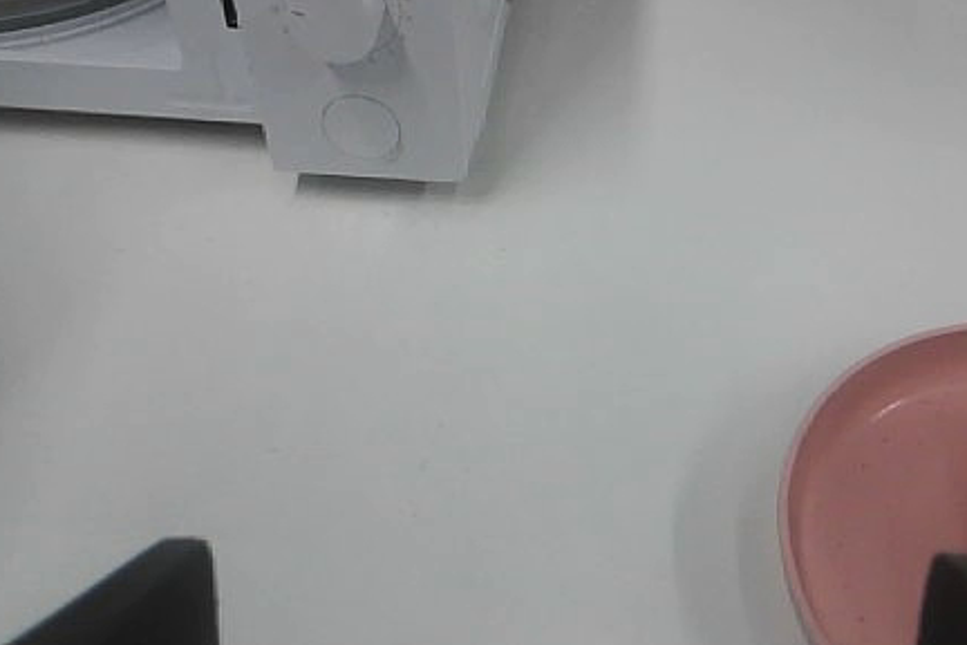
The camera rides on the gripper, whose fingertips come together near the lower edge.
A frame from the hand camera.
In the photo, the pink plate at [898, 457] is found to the right of the gripper.
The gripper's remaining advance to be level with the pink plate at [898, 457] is 27.9 centimeters.
